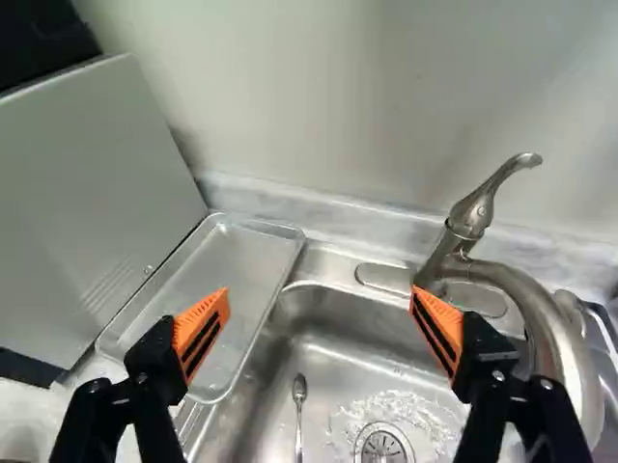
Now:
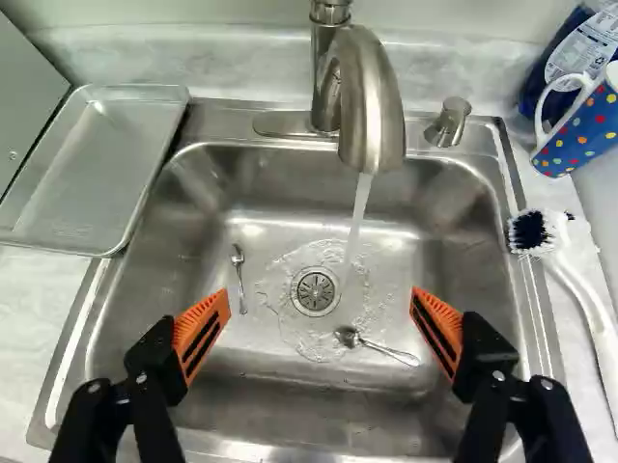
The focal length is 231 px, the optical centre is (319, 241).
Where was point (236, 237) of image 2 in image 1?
[302, 366]
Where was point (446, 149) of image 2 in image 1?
hidden
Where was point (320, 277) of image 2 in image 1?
[389, 438]
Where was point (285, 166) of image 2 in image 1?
[378, 314]
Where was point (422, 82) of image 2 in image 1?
[521, 263]
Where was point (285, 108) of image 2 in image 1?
[385, 261]
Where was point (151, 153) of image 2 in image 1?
[263, 285]
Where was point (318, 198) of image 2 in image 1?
[399, 344]
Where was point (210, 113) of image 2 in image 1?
[317, 254]
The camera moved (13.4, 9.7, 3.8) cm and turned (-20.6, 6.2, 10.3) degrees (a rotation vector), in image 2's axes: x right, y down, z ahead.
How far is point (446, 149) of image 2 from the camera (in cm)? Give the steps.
Same point in image 1: hidden, so can't triangulate
Depth ≈ 38.6 cm
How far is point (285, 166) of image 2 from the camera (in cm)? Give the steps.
Same point in image 1: (378, 314)
Lens distortion: small
With the camera's turn undone = (378, 314) rotated by (20.6, -6.2, -10.3) degrees = (354, 220)
Parallax in x = 354 − 285 = 69 px
Pixels from centre = 354 − 319 = 35 px
Depth = (focal length × move right − pixels from centre × move ahead) ÷ parallax = (231 × 13.4 − 35 × 3.8) ÷ 69 = (3095.4 − 133) ÷ 69 = 2962.4 ÷ 69 = 42.9 cm
